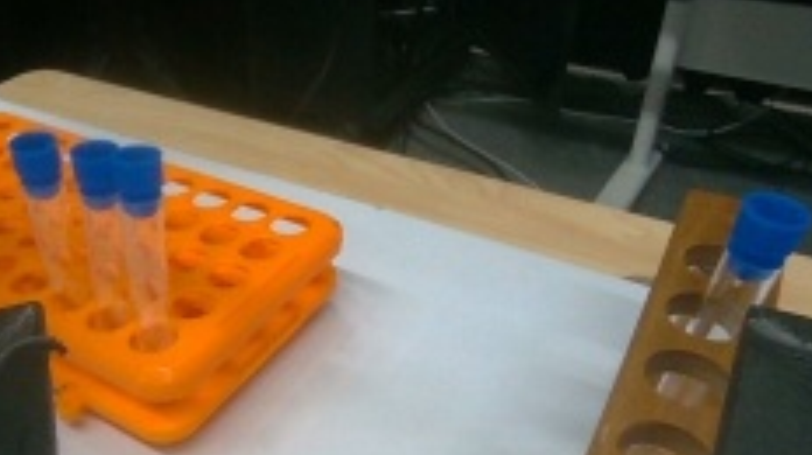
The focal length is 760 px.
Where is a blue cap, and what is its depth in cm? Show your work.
Pixel: (775, 222)
Edges: (752, 277), (783, 195)
Size in pixels = sqrt((783 - 752)^2 + (277 - 195)^2) = 88 px
True size: about 2.2 cm
Depth = focal length * true size / size in pixels = 760 * 2.2 / 88 = 19.0 cm
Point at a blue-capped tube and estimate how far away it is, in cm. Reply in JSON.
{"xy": [141, 159], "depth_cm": 23.6}
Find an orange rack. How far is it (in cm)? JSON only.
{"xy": [253, 246], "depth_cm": 32.9}
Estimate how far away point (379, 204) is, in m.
0.48
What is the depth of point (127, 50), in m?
1.61
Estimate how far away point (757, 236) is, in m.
0.19
